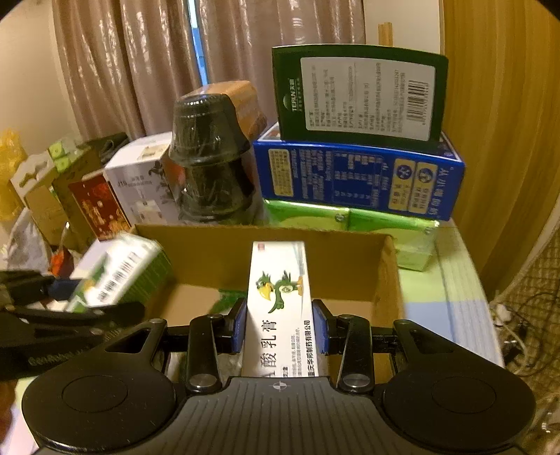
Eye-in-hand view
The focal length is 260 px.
> Which of the spot at pixel (150, 72) and the spot at pixel (236, 150) is at the front, depth-wise?
the spot at pixel (236, 150)
> From the spot at pixel (111, 239), how far is the spot at pixel (150, 72) in metres? No need to be exact.
around 1.00 m
> depth of the spot at pixel (231, 236)
(in metres) No need to be exact.
around 0.31 m
> Camera distance of the spot at pixel (111, 239) in metres? No need to be exact.
around 0.50 m
> Quick one: the spot at pixel (436, 323) or the spot at pixel (77, 249), which is farther out from the camera?
the spot at pixel (77, 249)
> Could you estimate how far the spot at pixel (137, 85) is from the camera in metres? No need to be exact.
around 1.01 m
